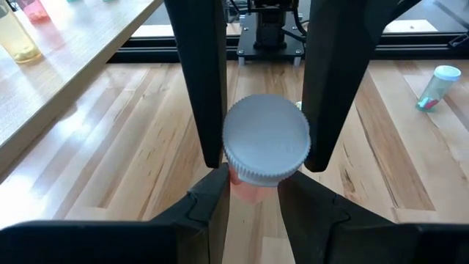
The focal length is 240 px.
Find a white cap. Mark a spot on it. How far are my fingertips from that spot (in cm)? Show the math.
Where the fingertips would meet: at (258, 175), depth ≈ 11.0 cm
White cap: at (266, 127), depth ≈ 7.4 cm
Forward = object depth − fingertip depth = 7.4 − 11.0 = -3.6 cm
Right of the fingertips ≈ -0.1 cm
Down from the fingertips ≈ -2.1 cm
Total distance = √(forward² + right² + down²) = √((-3.6)² + (-0.1)² + (-2.1)²) = 4.2 cm
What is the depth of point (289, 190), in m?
0.087
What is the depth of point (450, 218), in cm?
23.1
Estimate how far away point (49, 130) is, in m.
0.365
